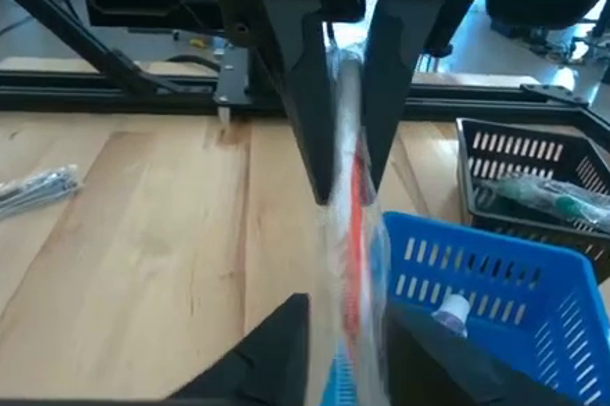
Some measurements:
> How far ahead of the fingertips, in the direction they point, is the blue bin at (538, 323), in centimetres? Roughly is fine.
Roughly 12 cm
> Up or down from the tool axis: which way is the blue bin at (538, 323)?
Down
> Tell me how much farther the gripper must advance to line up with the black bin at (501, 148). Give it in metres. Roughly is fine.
Roughly 0.31 m
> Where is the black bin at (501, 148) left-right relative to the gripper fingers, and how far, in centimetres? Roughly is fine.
Right 16 cm
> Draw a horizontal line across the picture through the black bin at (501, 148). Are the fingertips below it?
Yes
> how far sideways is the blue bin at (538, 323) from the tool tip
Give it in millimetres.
Right 119 mm
